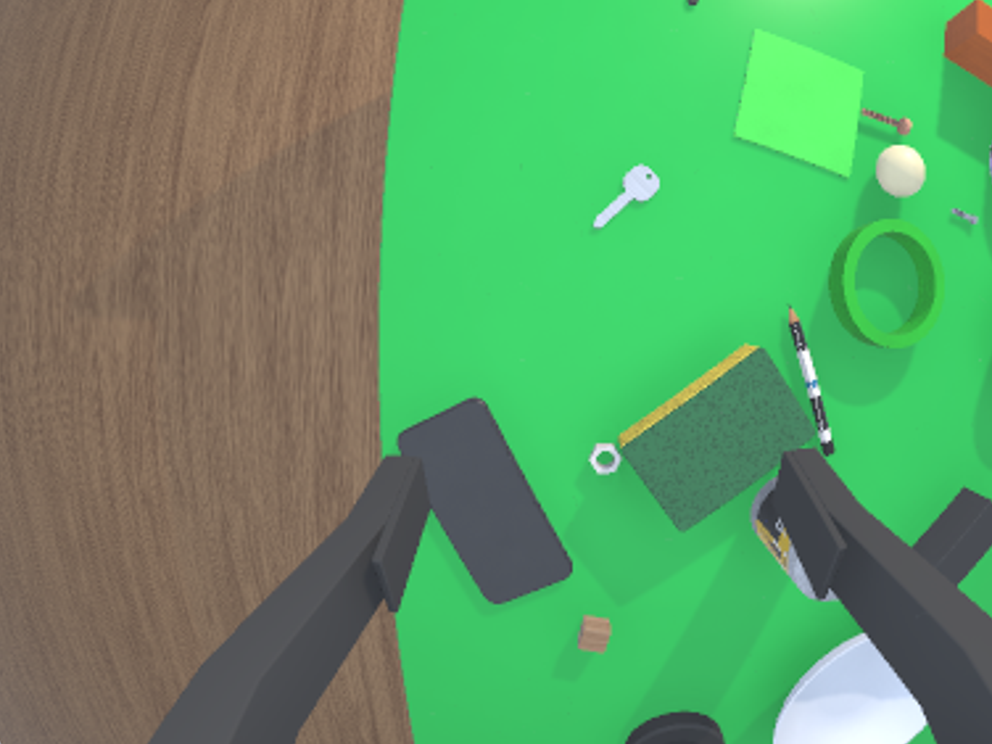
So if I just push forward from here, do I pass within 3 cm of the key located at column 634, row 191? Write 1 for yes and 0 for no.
0
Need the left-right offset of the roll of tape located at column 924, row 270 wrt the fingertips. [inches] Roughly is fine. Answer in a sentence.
To be in line with the roll of tape located at column 924, row 270, the fingertips should slide 10 in to the right.
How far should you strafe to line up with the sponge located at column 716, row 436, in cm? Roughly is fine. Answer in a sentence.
Seen from the wrist camera, the sponge located at column 716, row 436 is offset from the fingertips by 9 cm to the right.
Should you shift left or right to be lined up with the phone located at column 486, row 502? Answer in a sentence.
To grasp the phone located at column 486, row 502, the jaws have to slide left.
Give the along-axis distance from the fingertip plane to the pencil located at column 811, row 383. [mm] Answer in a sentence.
The forward distance from the fingertips along the tool axis to the pencil located at column 811, row 383 is 199 mm.
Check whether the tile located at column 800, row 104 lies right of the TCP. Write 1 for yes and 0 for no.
1
